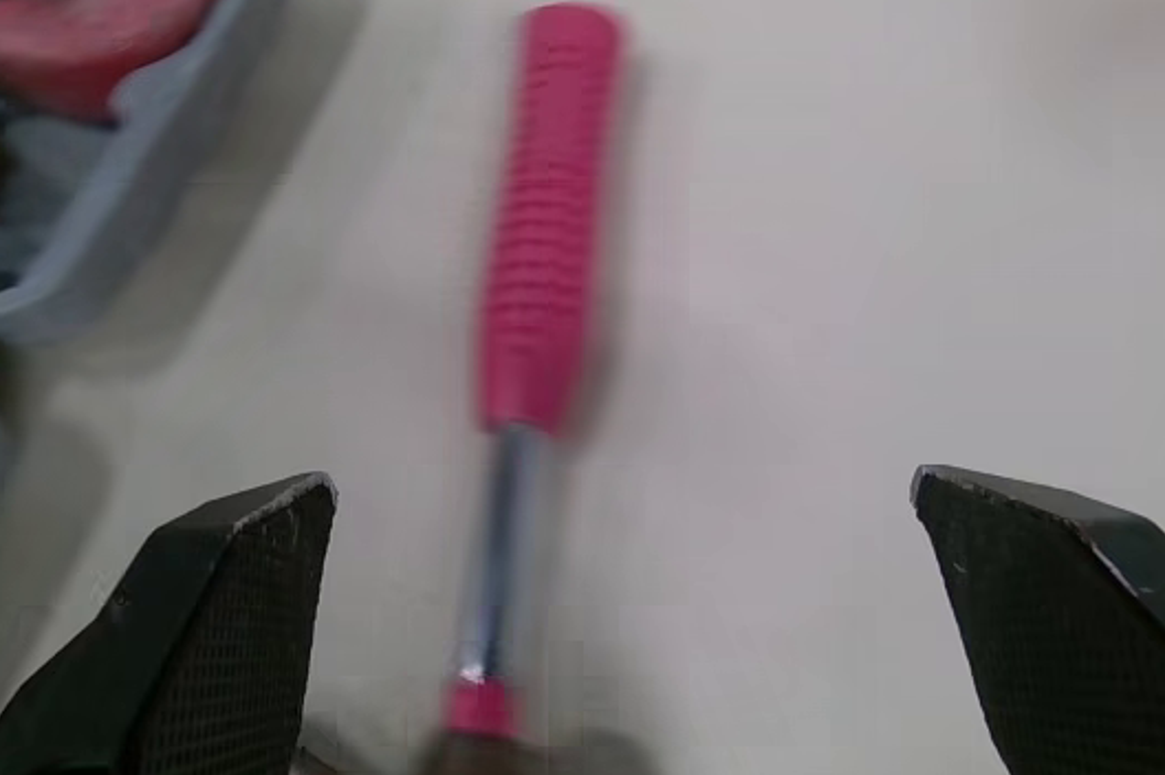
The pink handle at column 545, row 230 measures 2.0 cm across.
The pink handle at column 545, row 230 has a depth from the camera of 17.3 cm.
